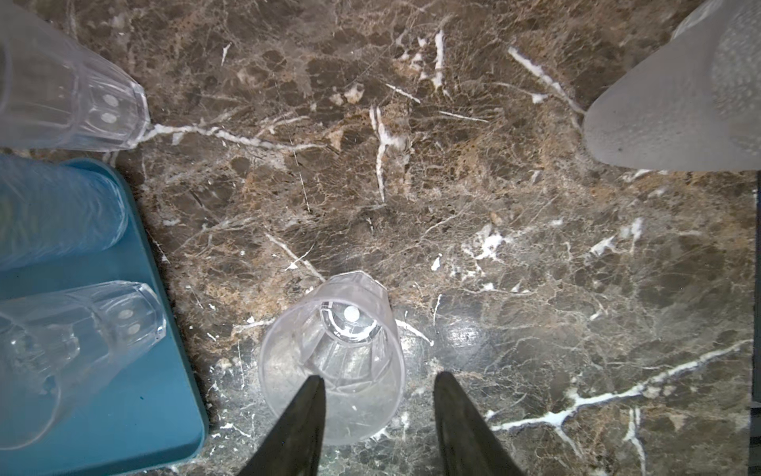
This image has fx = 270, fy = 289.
Q1. Give me the side offset to the teal-blue tray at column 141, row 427, measured from the fingertips. [inches] Roughly is fine.
A1. left 9

Q2. Hand frame: the teal-blue tray's up/down offset from the tool axis? [inches] Roughly is fine.
A2. down 7

Q3. how far away is the teal-blue tray from the camera in this shot
[inches] Roughly is fine.
A3. 10

